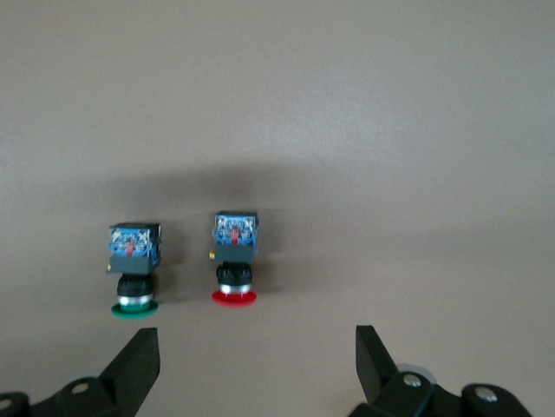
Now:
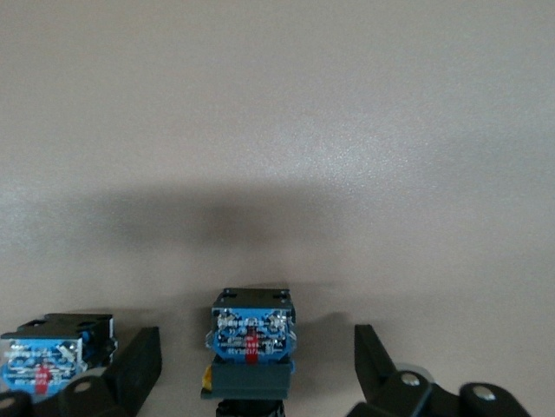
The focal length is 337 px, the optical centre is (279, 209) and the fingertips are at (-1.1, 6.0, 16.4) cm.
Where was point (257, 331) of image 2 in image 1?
[237, 228]
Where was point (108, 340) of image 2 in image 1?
[158, 237]
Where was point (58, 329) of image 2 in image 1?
[136, 225]
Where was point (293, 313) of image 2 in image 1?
[257, 220]
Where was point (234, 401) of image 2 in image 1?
[227, 262]
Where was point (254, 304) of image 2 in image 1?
[237, 214]
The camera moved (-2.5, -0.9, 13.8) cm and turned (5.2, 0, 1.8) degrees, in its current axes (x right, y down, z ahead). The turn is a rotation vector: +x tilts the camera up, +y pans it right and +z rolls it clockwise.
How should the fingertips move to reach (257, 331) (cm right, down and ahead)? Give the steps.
Match in image 1: (237, 228)
Lens distortion: small
Without the rotation = (237, 228) rotated by (-5.2, 0, -1.8) degrees = (238, 260)
Disparity in y = 260 - 331 = -71 px
Pixels from centre = 260 - 209 = 51 px
Depth = (focal length * move down - pixels from centre * move ahead) / disparity = (337 * (-0.9) - 51 * 13.8) / (-71) = (-303.3 - 703.8) / (-71) = -1007.1 / (-71) = 14.2 cm
Right of the camera = (x - centre x) * depth / focal length = (257 - 279) * 14.2 / 337 = -0.9 cm
Down from the camera = (y - centre y) * depth / focal length = (331 - 209) * 14.2 / 337 = 5.1 cm
Offset = (right, down, depth) - fingertips = (-0.9, 5.1, 14.2) - (-1.1, 6.0, 16.4) = (0.2, -0.9, -2.2) cm
Between the fingers? maybe
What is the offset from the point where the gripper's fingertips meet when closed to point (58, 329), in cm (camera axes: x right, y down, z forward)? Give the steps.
Match in image 1: (136, 225)
Lens distortion: small
Without the rotation = (136, 225) rotated by (-5.2, 0, -1.8) degrees = (136, 260)
Disparity in x = 136 - 58 = 78 px
Pixels from centre = 136 - 279 = -143 px
Depth = (focal length * move right - pixels from centre * move ahead) / disparity = (337 * (-2.5) - (-143) * 13.8) / 78 = (-842.5 - (-1973.4)) / 78 = 1130.9 / 78 = 14.5 cm
Right of the camera = (x - centre x) * depth / focal length = (58 - 279) * 14.5 / 337 = -9.5 cm
Down from the camera = (y - centre y) * depth / focal length = (329 - 209) * 14.5 / 337 = 5.2 cm
Offset = (right, down, depth) - fingertips = (-9.5, 5.2, 14.5) - (-1.1, 6.0, 16.4) = (-8.4, -0.8, -1.9) cm
Between the fingers? no
